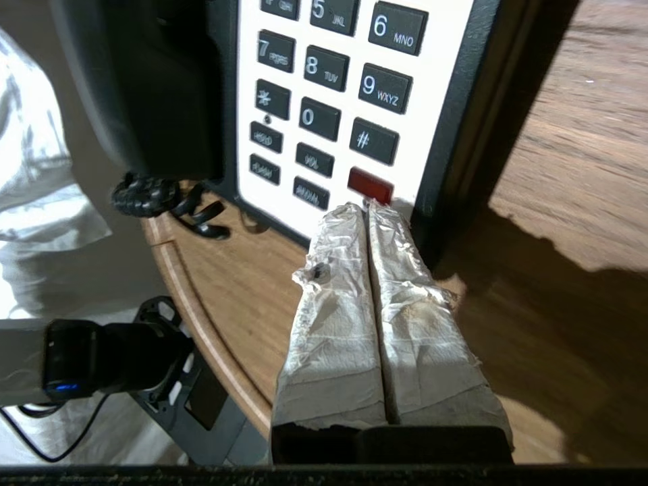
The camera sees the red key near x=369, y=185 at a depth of 13.4 cm.
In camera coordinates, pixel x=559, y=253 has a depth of 12.9 cm.
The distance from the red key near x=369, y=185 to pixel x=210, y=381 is 45.8 cm.
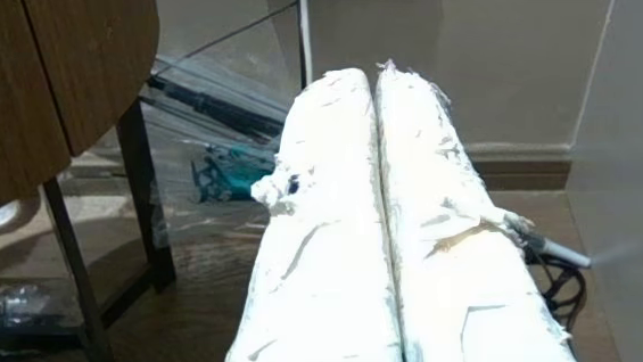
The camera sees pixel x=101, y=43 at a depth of 44.5 cm.
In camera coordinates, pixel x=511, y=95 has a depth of 91.6 cm.
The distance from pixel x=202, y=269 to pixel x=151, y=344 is 12.0 cm.
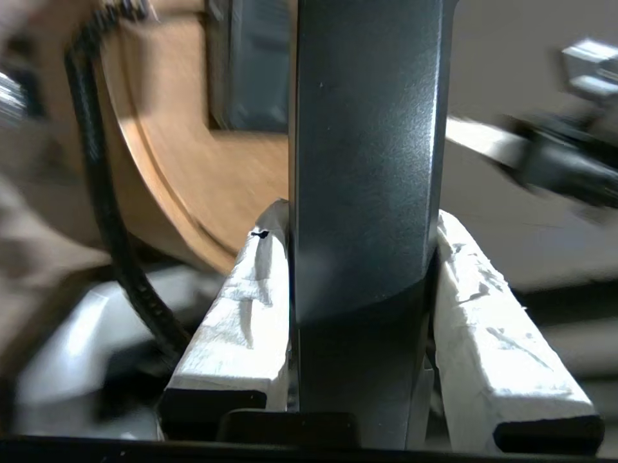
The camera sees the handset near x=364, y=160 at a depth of 11.1 cm.
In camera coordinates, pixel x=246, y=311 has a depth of 9.3 cm.
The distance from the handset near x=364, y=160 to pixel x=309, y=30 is 3.6 cm.
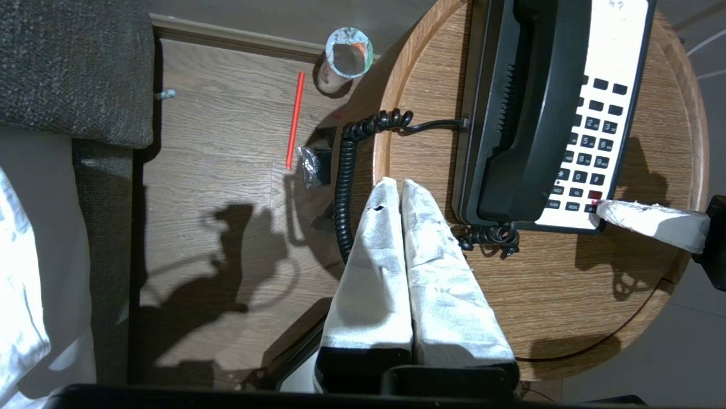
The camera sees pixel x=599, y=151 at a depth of 31.2 cm.
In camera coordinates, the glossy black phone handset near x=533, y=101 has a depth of 24.9 cm.
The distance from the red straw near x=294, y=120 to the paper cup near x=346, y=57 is 22.1 cm.
